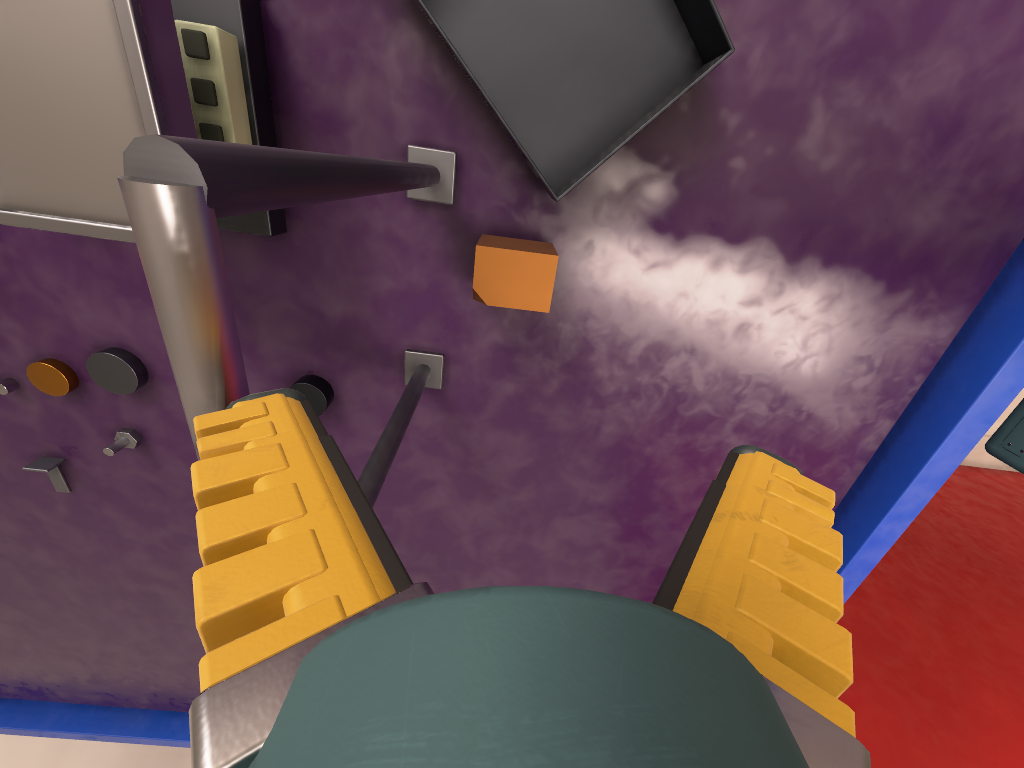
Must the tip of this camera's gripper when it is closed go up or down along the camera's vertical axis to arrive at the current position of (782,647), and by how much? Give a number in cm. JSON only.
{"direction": "down", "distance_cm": 1.8}

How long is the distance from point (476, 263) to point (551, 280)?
66 millimetres

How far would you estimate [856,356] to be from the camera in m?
0.453

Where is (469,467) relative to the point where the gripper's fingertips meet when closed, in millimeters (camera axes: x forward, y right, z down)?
(417, -59, 89)

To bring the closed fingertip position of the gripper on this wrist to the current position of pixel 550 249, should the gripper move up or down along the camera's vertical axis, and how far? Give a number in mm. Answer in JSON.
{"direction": "up", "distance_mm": 144}

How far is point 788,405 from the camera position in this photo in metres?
0.484

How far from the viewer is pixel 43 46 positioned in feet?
0.756

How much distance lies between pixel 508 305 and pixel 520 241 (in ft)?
0.236

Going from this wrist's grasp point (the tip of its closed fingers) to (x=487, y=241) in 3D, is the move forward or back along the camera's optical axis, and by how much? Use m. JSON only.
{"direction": "forward", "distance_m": 0.243}

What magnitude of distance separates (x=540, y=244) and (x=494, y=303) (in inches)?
3.10

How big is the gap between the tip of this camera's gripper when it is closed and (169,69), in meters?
0.335

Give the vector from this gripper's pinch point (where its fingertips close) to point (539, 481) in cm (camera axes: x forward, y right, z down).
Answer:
(42.7, 3.5, 11.0)

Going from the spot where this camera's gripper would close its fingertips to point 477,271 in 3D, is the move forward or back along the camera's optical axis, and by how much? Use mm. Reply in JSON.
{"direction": "forward", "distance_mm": 228}

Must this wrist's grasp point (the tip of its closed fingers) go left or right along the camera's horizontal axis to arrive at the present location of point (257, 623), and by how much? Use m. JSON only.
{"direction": "left", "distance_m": 0.038}

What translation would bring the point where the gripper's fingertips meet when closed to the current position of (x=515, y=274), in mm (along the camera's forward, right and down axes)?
(229, 1, -117)

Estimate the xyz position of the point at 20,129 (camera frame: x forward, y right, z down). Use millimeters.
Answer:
(250, -306, -159)

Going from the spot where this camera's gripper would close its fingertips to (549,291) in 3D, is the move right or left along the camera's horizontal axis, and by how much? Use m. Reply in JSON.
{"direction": "right", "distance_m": 0.031}

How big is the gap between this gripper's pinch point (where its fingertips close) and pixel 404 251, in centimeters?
34.6

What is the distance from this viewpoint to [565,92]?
0.340 meters

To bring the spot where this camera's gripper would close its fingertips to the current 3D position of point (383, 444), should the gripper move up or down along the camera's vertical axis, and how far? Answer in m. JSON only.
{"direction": "down", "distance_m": 0.026}
